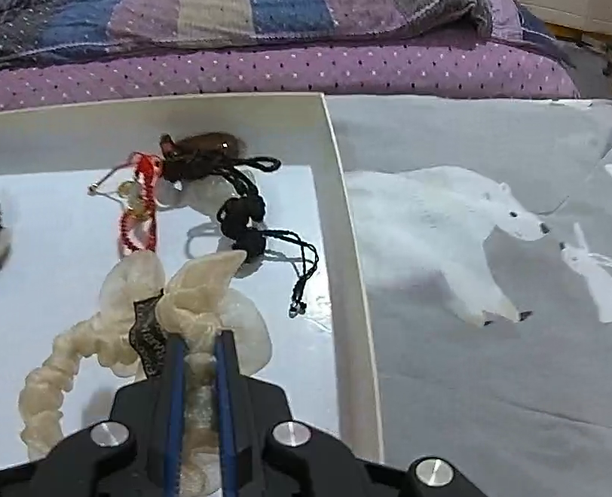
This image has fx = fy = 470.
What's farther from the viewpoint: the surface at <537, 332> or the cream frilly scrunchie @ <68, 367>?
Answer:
The farther one is the surface at <537, 332>.
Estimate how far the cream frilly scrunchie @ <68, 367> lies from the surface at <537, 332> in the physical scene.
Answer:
Around 20.0cm.
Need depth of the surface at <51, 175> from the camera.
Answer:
It's about 24.9cm away.
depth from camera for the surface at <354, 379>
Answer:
17.5cm or so.
